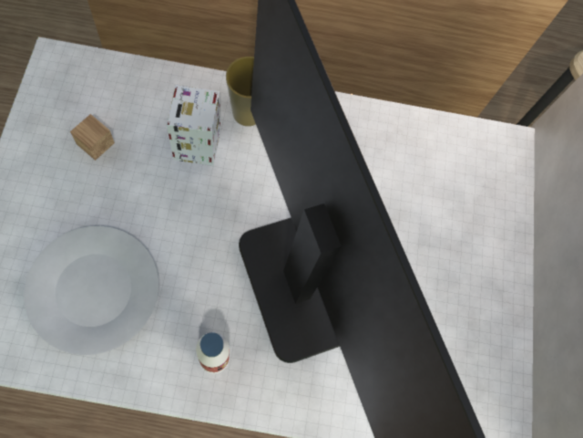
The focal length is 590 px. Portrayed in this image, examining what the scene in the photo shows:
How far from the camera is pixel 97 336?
2.843 ft

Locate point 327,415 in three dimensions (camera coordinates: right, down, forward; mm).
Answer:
(53, 290, 871)

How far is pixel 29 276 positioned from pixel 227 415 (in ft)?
1.193

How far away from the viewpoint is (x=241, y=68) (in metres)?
0.962

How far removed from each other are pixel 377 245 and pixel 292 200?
300mm

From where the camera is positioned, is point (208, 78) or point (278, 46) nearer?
point (278, 46)

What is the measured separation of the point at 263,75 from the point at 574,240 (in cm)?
51.0

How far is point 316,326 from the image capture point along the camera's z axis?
90.6cm

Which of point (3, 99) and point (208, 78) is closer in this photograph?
point (208, 78)

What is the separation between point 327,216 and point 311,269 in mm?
89

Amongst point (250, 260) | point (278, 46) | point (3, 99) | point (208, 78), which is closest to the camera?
point (278, 46)

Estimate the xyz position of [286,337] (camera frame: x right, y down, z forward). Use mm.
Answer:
(-8, 179, 895)

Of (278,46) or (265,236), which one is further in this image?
(265,236)

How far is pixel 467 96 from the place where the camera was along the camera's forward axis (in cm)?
140.2

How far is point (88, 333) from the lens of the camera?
2.850 feet

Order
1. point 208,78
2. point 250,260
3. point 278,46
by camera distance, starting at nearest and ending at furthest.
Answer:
point 278,46 → point 250,260 → point 208,78

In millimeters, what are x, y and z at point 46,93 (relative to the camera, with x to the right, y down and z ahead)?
(-425, -217, 1008)

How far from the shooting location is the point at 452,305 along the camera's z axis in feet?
3.117

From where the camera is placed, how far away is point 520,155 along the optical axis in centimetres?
105.9

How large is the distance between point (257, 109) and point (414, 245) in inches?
13.43

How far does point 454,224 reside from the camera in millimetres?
999

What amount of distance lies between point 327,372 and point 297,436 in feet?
0.334

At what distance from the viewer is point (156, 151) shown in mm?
991
